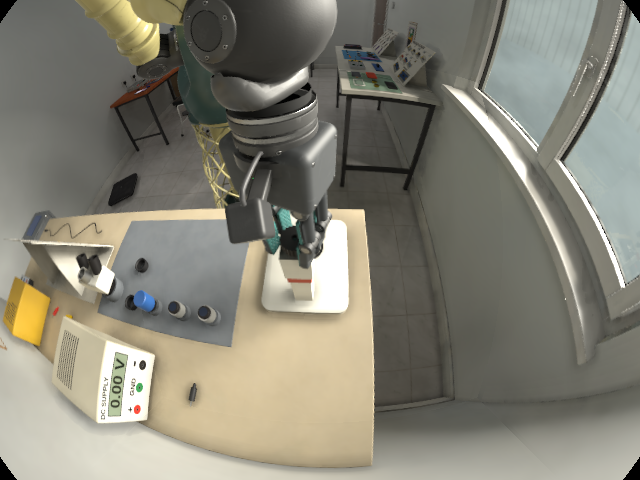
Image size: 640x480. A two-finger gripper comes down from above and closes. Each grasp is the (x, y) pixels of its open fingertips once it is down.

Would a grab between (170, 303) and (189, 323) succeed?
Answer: Yes

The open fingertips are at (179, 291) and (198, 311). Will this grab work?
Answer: No

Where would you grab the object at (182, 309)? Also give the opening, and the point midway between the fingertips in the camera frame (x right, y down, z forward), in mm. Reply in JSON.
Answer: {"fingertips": [[176, 322], [186, 301]], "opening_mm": 52, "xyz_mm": [-292, 152, 416]}

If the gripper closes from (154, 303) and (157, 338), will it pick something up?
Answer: No

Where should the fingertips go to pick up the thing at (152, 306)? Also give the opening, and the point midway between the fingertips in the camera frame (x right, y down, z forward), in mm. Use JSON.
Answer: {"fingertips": [[143, 314], [153, 292]], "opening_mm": 58, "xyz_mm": [-378, 140, 402]}

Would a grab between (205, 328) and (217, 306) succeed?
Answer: Yes

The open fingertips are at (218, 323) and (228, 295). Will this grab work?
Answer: No

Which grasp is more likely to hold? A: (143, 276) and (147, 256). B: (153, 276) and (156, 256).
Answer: A

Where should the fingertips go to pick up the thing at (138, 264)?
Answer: [[141, 278], [145, 255]]

